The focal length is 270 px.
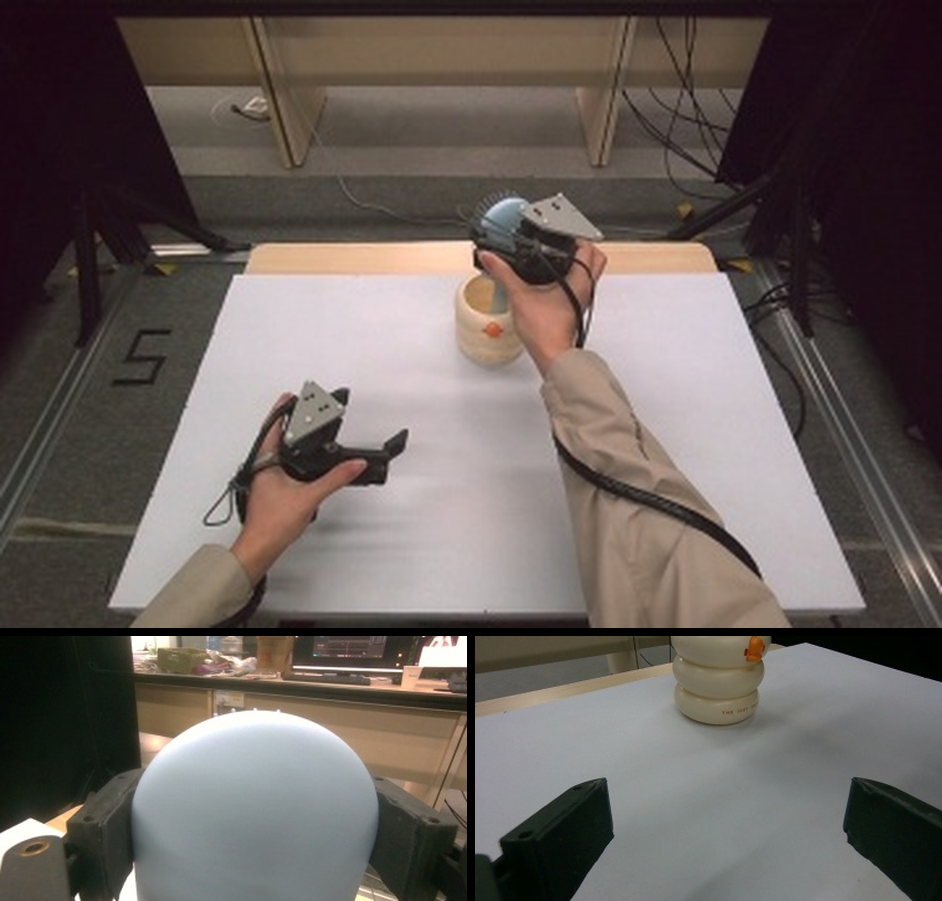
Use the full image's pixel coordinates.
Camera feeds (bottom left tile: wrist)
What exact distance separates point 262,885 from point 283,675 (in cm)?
158.2

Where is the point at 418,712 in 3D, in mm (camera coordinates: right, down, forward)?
(820, -248, 1220)

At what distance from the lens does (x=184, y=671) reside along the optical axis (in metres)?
1.58

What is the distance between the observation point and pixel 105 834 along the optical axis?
2.62 inches

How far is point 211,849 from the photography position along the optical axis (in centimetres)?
7.2

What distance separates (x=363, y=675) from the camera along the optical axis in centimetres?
152.5

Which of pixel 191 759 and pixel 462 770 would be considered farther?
pixel 462 770

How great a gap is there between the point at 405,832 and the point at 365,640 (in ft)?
5.50

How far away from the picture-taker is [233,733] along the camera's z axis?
7.4cm

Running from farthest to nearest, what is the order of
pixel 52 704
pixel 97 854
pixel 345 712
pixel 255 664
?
pixel 255 664
pixel 345 712
pixel 52 704
pixel 97 854

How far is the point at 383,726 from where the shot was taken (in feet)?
4.34

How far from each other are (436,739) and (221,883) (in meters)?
1.48

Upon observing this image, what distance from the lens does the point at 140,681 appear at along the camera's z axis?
1.13 metres

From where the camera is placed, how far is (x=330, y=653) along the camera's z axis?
1.53 m

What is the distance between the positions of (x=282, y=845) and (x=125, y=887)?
312 mm

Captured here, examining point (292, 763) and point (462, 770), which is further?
point (462, 770)

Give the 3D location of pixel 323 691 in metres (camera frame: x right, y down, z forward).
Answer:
(0.291, -0.250, 0.886)
